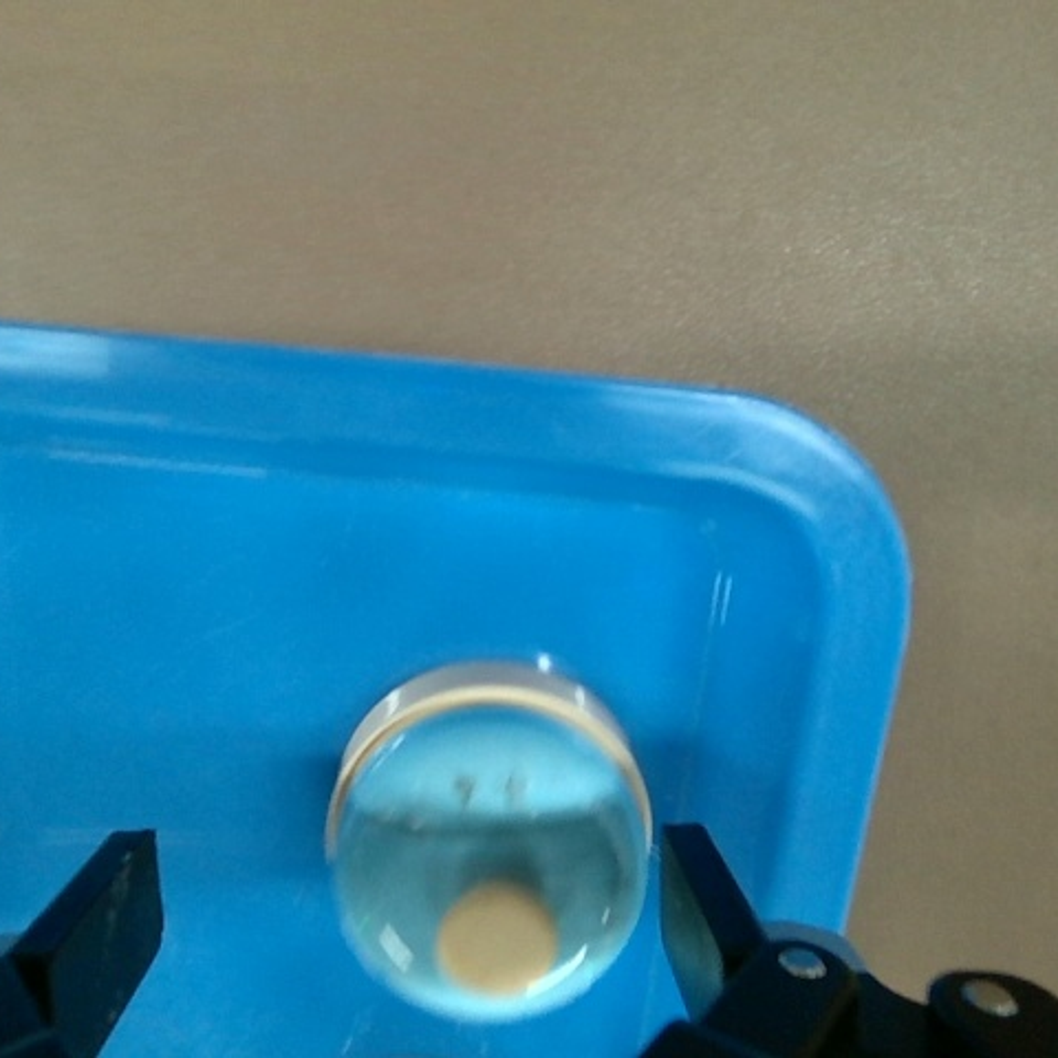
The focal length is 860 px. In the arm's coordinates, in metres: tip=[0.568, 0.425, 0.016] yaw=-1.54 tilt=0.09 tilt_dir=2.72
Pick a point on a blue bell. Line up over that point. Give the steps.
Blue bell: at (488, 838)
Going straight down, the gripper lands at: (409, 842)
Gap right in the image ≈ 0.015 m
Gap up in the image ≈ 0.013 m
Image right, in the arm's axes = (cos(yaw), sin(yaw)) = (cos(-1.54), sin(-1.54)) = (0.031, -1.000)
Image up, in the arm's axes = (-sin(yaw), cos(yaw)) = (1.000, 0.031)
Move = gap right × image right + gap up × image up = 0.015 × (0.031, -1.000) + 0.013 × (1.000, 0.031) = (0.013, -0.015) m
Goal = tip + move = (0.568, 0.425) + (0.013, -0.015) = (0.581, 0.410) m
Length of the move = √(0.013² + (-0.015)²) = 0.01985 m
Lined up before moving (within 0.02 m)? 0.01985 < 0.02, so yes
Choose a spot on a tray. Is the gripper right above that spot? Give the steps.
Tray: at (814, 664)
Going straight down, the gripper lands at: (409, 842)
Gap right in the image ≈ 0.070 m
Gap up in the image ≈ 0.040 m
Image right, in the arm's axes = (cos(yaw), sin(yaw)) = (cos(-1.54), sin(-1.54)) = (0.031, -1.000)
Image up, in the arm's axes = (-sin(yaw), cos(yaw)) = (1.000, 0.031)
Move = gap right × image right + gap up × image up = 0.070 × (0.031, -1.000) + 0.040 × (1.000, 0.031) = (0.042, -0.069) m
Goal = tip + move = (0.568, 0.425) + (0.042, -0.069) = (0.610, 0.356) m
Length of the move = √(0.042² + (-0.069)²) = 0.081 m
Lined up (within 0.02 m)? 0.081 ≥ 0.02, so no
